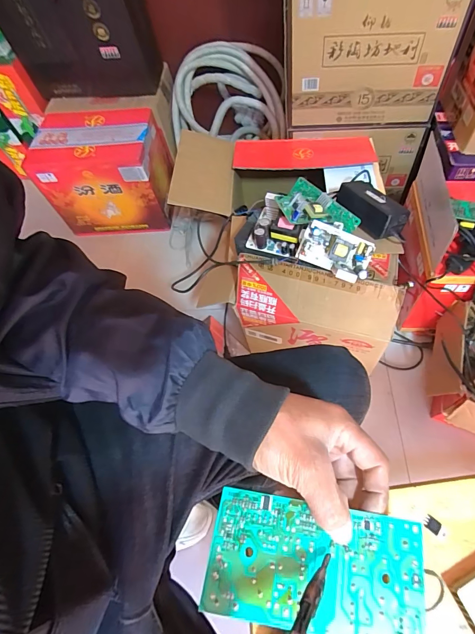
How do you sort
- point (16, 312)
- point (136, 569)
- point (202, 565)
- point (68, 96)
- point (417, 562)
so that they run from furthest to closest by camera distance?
point (68, 96), point (202, 565), point (136, 569), point (16, 312), point (417, 562)

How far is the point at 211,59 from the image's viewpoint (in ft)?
3.513

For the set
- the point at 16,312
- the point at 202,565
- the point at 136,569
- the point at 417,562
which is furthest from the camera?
the point at 202,565

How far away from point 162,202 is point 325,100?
22.94 inches

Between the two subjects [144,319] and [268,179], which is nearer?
[144,319]

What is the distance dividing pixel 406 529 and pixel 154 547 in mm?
281

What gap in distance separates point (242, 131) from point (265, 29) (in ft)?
1.106

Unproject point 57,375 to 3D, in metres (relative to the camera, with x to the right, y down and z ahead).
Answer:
(-0.144, 0.046, 0.312)

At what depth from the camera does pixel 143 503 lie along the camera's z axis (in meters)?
0.410

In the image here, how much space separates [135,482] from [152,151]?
3.171 ft

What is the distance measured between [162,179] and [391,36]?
0.770 metres

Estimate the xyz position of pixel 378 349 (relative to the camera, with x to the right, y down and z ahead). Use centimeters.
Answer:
(28.6, 6.3, 66.7)

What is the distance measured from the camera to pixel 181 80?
1.080 metres

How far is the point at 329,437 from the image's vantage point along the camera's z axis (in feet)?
0.844

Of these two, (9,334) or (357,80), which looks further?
(357,80)

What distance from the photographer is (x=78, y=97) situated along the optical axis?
1078mm

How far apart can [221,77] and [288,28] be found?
400 millimetres

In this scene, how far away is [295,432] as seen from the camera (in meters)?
0.245

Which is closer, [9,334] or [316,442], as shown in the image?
[316,442]

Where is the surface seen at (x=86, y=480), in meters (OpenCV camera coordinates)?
(-0.157, 0.173, 0.412)

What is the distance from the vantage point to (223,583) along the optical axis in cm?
25.1

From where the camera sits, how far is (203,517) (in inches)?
30.03

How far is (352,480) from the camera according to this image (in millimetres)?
281
